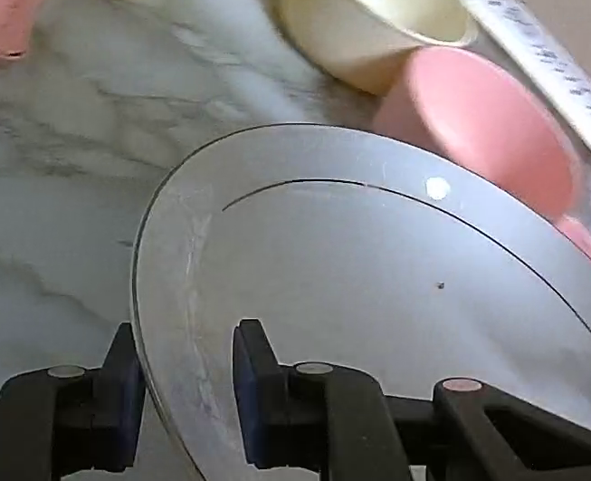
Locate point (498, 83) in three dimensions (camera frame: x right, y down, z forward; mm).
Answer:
(115, -84, 361)

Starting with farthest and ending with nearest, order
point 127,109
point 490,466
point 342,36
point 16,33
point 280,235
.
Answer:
point 342,36 > point 127,109 > point 16,33 > point 280,235 > point 490,466

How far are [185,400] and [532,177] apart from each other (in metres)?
0.278

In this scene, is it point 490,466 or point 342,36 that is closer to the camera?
point 490,466

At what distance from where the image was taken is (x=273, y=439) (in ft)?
0.340

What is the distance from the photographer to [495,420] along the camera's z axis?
0.304 feet

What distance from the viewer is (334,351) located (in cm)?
19.2

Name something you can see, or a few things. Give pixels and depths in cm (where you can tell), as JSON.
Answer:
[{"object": "pink bowl", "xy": [487, 134], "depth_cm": 37.5}, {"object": "cream bowl", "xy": [374, 6]}, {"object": "large white plate", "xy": [389, 296], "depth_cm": 21.6}]

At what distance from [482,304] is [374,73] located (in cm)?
17.4

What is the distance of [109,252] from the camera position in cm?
25.2

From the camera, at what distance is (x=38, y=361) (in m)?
0.216

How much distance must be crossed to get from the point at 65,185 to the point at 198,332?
12.7 centimetres

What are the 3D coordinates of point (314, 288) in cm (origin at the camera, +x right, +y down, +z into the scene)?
(0.6, 1.4, 20.0)

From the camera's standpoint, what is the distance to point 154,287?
15.6 centimetres

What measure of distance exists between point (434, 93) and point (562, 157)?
79 mm

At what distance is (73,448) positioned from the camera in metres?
0.092

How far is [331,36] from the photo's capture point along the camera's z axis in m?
0.354

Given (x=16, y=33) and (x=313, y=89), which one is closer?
(x=16, y=33)
